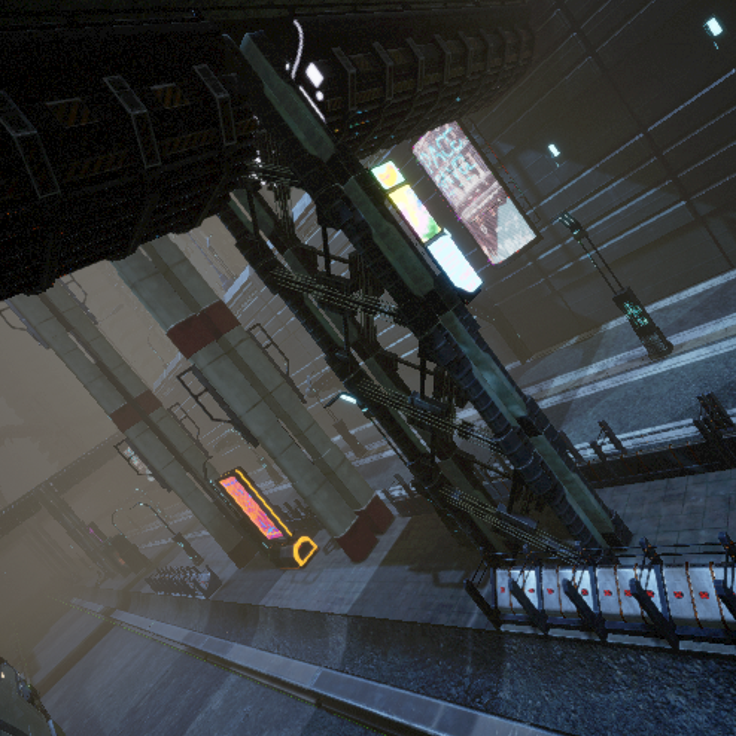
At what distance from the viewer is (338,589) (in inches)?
647

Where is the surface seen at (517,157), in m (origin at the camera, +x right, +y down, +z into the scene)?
(6.08, -8.59, 18.75)

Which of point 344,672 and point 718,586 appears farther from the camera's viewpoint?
point 344,672

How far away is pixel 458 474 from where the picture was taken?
36.9ft

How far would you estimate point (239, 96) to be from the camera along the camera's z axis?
23.2ft

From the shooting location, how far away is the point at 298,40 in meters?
8.22

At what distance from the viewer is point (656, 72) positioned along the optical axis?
14.8 meters

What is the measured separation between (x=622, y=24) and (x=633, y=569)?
16399 millimetres

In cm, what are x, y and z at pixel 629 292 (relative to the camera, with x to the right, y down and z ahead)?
(813, -237, 1443)

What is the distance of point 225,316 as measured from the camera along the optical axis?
16.7m

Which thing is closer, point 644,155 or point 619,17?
point 619,17

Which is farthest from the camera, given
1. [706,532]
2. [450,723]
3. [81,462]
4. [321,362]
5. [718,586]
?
[81,462]

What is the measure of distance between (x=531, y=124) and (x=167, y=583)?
1213 inches

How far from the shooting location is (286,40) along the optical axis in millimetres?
9146

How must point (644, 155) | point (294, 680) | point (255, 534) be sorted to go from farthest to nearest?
point (255, 534), point (644, 155), point (294, 680)

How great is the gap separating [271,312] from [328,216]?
86.6 ft

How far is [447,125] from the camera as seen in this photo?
19.5 m

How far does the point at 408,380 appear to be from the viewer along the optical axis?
29707 millimetres

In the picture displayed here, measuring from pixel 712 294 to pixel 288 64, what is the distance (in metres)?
15.7

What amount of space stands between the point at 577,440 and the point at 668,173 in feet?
33.1

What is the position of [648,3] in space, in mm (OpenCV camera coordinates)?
(8682, -11289, 13922)

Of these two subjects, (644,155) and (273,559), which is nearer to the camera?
(644,155)

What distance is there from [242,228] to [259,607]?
1616 cm
